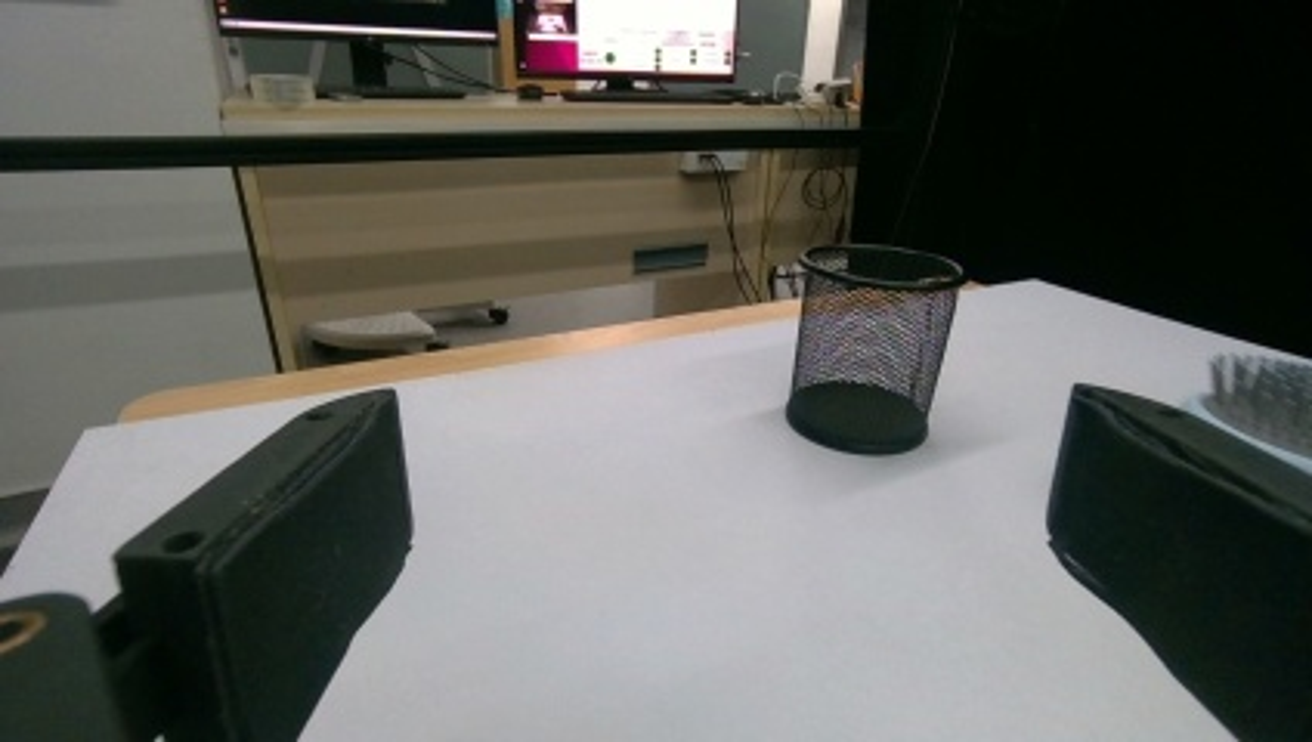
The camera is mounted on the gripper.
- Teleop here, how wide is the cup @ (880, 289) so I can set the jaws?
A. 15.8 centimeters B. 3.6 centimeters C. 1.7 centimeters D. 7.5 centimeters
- D. 7.5 centimeters
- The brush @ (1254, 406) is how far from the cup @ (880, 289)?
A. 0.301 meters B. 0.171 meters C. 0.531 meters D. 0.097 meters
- A. 0.301 meters
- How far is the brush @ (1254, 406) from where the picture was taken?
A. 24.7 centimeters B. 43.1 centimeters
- B. 43.1 centimeters
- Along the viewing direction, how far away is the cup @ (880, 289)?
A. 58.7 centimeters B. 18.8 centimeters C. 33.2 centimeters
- C. 33.2 centimeters
